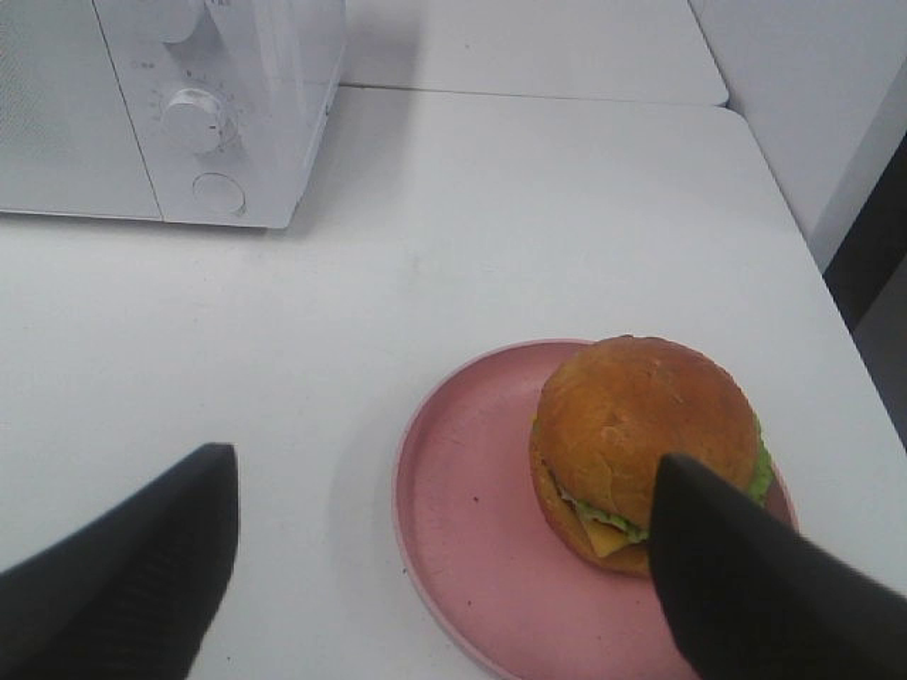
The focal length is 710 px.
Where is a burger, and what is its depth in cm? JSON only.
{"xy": [644, 448], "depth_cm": 30.1}
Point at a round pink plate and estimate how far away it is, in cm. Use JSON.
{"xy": [468, 544], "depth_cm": 36.4}
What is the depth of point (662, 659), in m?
0.329
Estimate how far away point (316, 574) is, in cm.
35.9
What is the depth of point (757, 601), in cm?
8.9
